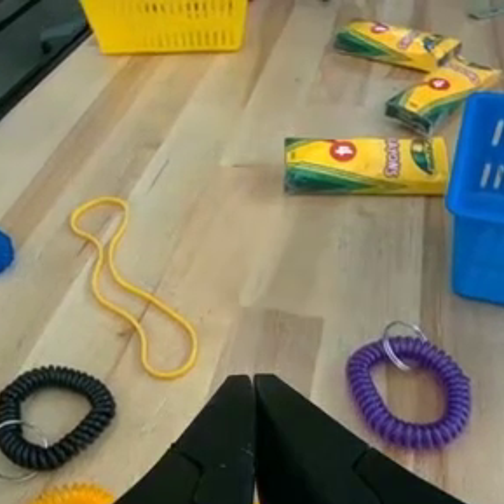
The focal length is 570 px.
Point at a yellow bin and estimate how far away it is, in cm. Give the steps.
Location: (135, 32)
Edge pixels: (91, 27), (243, 27)
Apparent size = 243 − 91 = 152 px
True size ≈ 13.4 cm
Distance from the camera = focal length × true size ÷ apparent size = 570 × 13.4 ÷ 152 = 50.2 cm
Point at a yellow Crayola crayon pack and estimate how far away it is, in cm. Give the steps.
Location: (363, 164)
Edge pixels: (367, 138), (367, 194)
Apparent size = 194 − 138 = 56 px
True size ≈ 3.4 cm
Distance from the camera = focal length × true size ÷ apparent size = 570 × 3.4 ÷ 56 = 34.6 cm
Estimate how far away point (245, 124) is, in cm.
41.6
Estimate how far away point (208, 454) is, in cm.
7.2
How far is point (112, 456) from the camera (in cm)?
24.0
